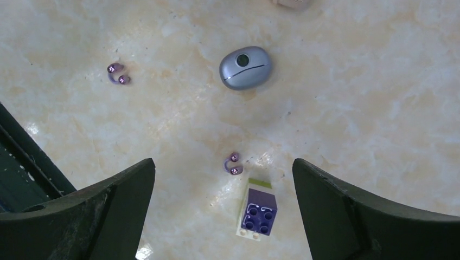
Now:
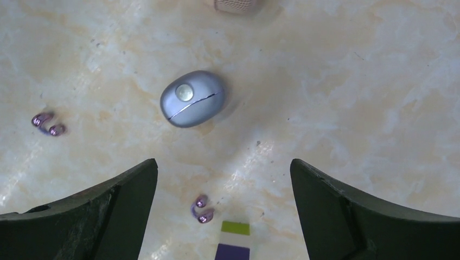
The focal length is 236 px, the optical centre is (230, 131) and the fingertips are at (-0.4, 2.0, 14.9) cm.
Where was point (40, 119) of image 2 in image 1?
[115, 68]
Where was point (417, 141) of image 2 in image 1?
[413, 129]
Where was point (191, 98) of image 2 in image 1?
[247, 65]
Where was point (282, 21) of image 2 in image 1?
[321, 20]
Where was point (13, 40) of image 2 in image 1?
[106, 3]
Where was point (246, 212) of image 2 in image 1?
[269, 172]
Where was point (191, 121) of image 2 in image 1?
[241, 84]
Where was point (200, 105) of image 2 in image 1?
[252, 73]
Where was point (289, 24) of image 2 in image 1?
[326, 23]
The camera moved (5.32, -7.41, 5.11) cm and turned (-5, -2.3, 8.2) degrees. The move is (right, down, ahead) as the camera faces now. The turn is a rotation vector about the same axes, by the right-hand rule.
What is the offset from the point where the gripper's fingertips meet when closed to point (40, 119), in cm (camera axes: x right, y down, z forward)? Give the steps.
Same point in image 1: (115, 68)
Lens distortion: small
With the camera's turn undone = (115, 68) rotated by (5, 2.3, -8.2) degrees = (115, 64)
Parallax in x = 115 - 40 = 75 px
Pixels from centre = 115 - 230 = -115 px
Depth = (focal length * move right - pixels from centre * move ahead) / parallax = (236 * 5.32 - (-115) * 5.11) / 75 = (1255.52 - (-587.65)) / 75 = 1843.17 / 75 = 24.6 cm
Right of the camera ~ -20.1 cm
Down from the camera ~ -1.2 cm
From the fingertips = (right, down, depth) - fingertips = (-20.1, -1.2, 24.6) - (-0.4, 2.0, 14.9) = (-19.7, -3.2, 9.7) cm
Between the fingers? no
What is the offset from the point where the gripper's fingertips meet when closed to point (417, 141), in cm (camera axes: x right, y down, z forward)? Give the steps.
Same point in image 1: (413, 129)
Lens distortion: small
With the camera's turn undone = (413, 129) rotated by (5, 2.3, -8.2) degrees = (427, 80)
Parallax in y = 80 - 141 = -61 px
Pixels from centre = 80 - 131 = -51 px
Depth = (focal length * move down - pixels from centre * move ahead) / parallax = (236 * (-7.41) - (-51) * 5.11) / (-61) = (-1748.76 - (-260.61)) / (-61) = -1488.15 / (-61) = 24.4 cm
Right of the camera ~ 19.8 cm
Down from the camera ~ 1.1 cm
From the fingertips = (right, down, depth) - fingertips = (19.8, 1.1, 24.4) - (-0.4, 2.0, 14.9) = (20.2, -0.9, 9.5) cm
Between the fingers? no
